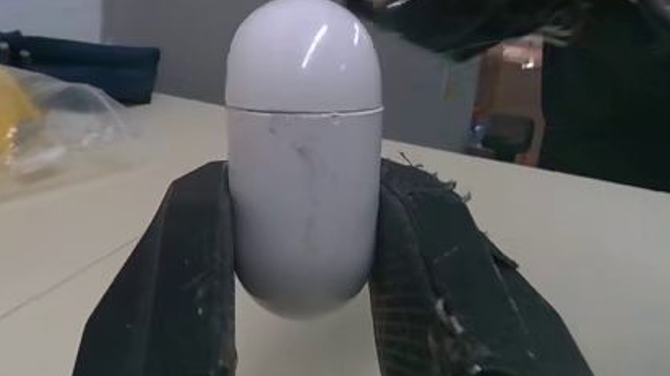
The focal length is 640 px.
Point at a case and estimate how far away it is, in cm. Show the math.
Pixel: (304, 153)
Edges: (227, 156), (380, 156)
Span in pixels = 380 - 227 = 153 px
True span ≈ 2.0 cm
Distance from the camera = focal length * true span / span in pixels = 640 * 2.0 / 153 = 8.4 cm
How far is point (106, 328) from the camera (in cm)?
6.5
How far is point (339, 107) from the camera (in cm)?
8.0
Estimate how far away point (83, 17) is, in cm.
94.3
